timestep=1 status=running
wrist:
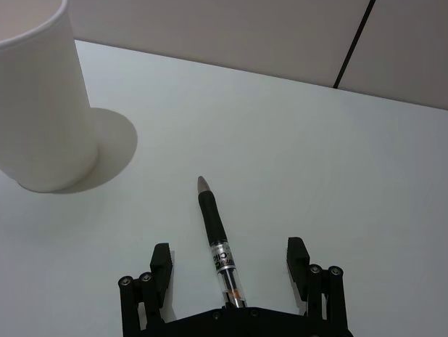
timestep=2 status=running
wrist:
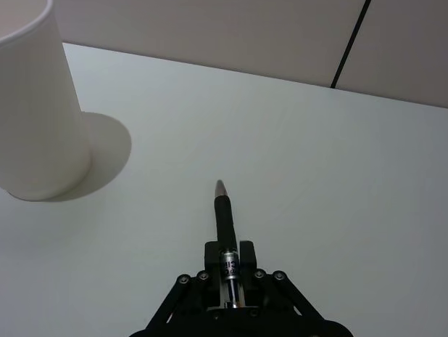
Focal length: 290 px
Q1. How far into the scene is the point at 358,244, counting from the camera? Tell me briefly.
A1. Maybe 227 millimetres.

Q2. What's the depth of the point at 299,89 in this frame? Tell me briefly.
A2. About 317 millimetres from the camera.

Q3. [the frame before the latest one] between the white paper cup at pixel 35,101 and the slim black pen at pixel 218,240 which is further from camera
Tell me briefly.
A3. Looks like the slim black pen.

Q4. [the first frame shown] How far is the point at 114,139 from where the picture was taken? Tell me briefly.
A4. It's roughly 265 millimetres from the lens.

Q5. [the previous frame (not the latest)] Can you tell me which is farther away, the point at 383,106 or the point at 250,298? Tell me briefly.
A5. The point at 383,106, I'd say.

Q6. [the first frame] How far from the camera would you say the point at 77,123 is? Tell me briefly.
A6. It's about 199 millimetres away.

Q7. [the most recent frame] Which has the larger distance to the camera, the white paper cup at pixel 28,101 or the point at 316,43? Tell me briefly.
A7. My answer is the point at 316,43.

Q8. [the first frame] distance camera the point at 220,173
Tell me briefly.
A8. About 256 millimetres.

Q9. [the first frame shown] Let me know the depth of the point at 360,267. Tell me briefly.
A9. Its depth is about 221 millimetres.

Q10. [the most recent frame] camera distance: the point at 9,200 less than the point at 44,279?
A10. No.

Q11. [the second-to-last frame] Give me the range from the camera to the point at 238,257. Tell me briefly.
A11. Close to 215 millimetres.

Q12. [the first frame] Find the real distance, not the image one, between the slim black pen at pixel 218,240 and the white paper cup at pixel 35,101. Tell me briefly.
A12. I get 142 millimetres.

